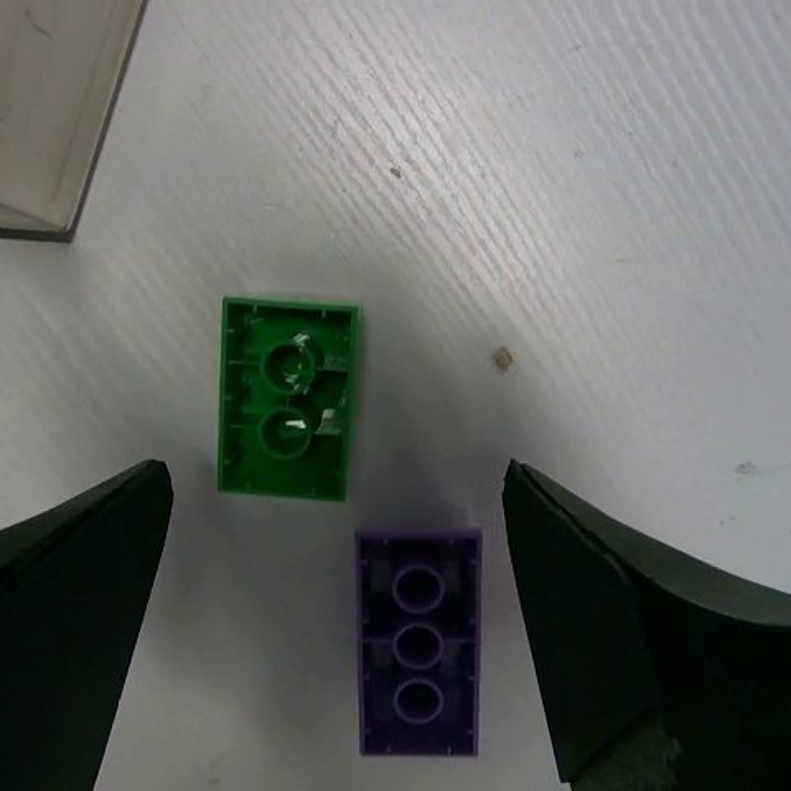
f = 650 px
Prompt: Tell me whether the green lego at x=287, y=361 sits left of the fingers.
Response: yes

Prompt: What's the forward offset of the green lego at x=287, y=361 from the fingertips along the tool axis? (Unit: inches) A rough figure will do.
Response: about 1 in

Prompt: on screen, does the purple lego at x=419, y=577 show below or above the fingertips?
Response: below

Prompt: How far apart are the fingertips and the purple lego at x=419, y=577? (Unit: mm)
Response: about 38 mm

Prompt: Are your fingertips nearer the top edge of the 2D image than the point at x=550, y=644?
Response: yes

